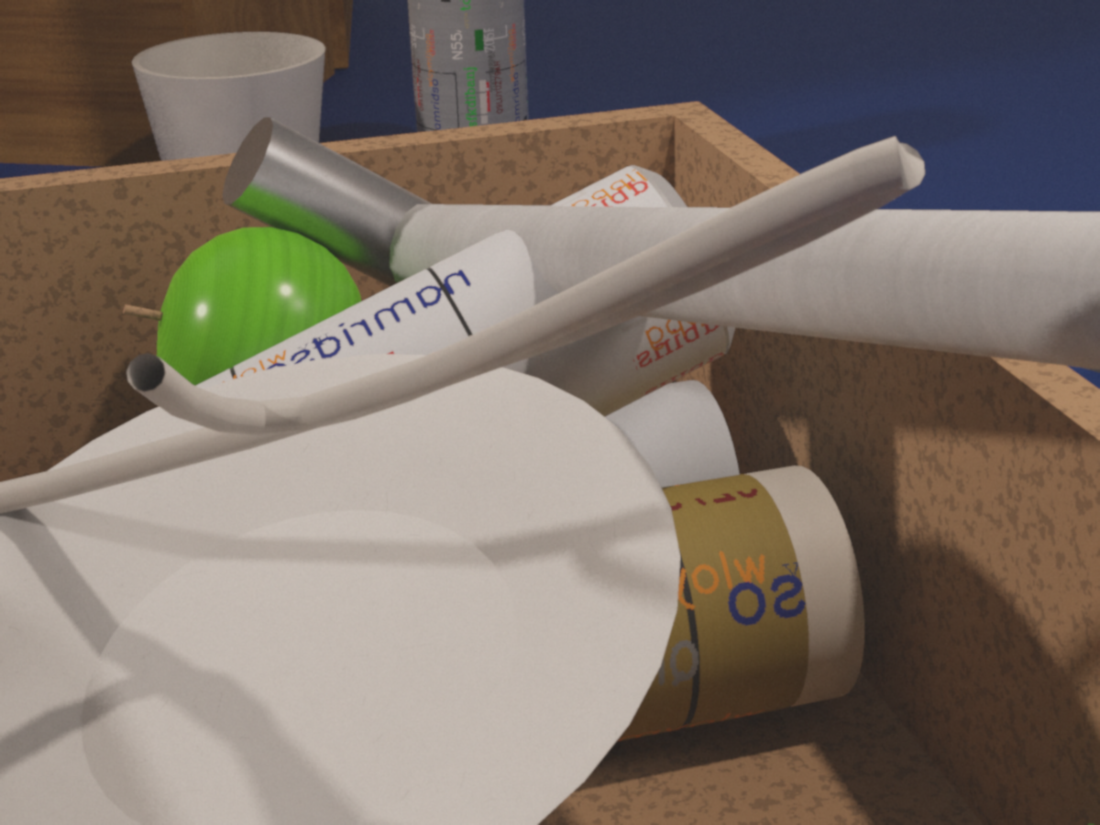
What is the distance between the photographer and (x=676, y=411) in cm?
50.7

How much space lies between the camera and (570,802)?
17.34 inches

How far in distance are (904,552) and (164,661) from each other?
0.187 meters

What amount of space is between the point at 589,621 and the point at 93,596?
0.115 m

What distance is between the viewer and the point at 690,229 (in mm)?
265

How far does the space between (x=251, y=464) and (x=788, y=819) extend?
0.510ft

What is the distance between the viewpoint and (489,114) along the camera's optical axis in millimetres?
815

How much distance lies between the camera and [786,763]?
452 mm

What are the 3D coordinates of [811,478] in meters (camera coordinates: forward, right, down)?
(0.459, 0.068, 0.017)

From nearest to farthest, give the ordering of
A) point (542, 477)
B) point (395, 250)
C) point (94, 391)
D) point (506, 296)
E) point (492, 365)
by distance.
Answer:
point (492, 365) → point (542, 477) → point (506, 296) → point (395, 250) → point (94, 391)

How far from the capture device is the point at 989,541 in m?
0.403

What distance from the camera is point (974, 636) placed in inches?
16.42

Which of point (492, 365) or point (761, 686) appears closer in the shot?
point (492, 365)

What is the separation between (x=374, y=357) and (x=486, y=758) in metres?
0.118

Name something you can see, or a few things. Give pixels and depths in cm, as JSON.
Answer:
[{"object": "hammer", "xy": [808, 290], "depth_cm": 32.8}]

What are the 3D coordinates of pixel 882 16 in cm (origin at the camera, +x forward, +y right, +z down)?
(120.5, 22.5, -26.8)

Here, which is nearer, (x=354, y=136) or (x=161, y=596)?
(x=161, y=596)

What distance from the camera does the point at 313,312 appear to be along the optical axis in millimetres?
467
